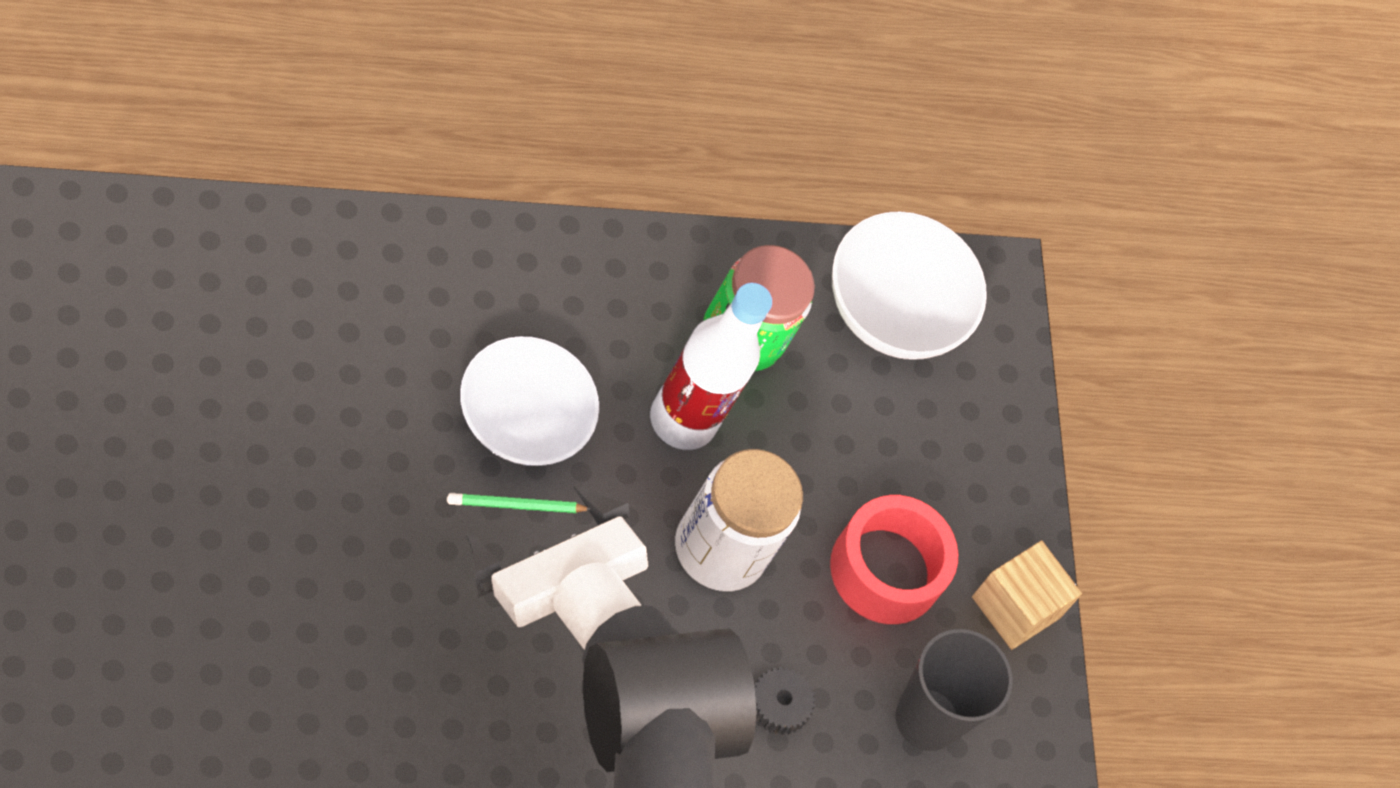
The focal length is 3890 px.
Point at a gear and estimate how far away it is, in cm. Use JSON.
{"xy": [790, 693], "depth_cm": 325.9}
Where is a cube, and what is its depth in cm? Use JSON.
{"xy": [1026, 595], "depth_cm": 331.0}
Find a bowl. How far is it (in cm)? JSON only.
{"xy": [529, 401], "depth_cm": 332.9}
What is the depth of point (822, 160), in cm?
426.7
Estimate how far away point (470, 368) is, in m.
3.295
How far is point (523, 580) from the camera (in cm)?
308.3
